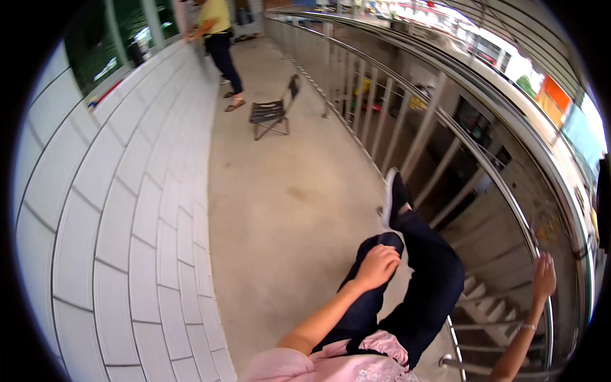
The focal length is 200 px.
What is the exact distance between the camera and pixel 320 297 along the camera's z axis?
957 millimetres

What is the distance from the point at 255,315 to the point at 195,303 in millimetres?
320

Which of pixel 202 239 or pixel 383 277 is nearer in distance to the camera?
pixel 383 277

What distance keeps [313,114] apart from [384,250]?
5.066 feet

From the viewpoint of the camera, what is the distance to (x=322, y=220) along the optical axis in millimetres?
1151

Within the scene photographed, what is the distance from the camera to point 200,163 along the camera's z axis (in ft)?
3.776

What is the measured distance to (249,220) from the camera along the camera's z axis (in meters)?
1.081

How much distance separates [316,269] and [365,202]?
0.524 meters

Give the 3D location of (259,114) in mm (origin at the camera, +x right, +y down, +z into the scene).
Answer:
(-471, -766, 1533)

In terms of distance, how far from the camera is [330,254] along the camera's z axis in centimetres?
106.2

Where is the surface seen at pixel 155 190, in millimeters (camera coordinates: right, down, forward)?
(-692, -56, 653)

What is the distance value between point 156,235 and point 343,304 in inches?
28.79

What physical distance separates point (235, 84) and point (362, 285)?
2222mm

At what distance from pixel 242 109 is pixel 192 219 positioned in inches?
57.42

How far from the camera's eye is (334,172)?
1332 mm

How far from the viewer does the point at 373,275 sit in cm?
43.8

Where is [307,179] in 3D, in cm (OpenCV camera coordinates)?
(-4.3, -15.6, 129.1)

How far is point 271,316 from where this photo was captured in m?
0.871

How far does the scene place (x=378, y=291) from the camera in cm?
46.7
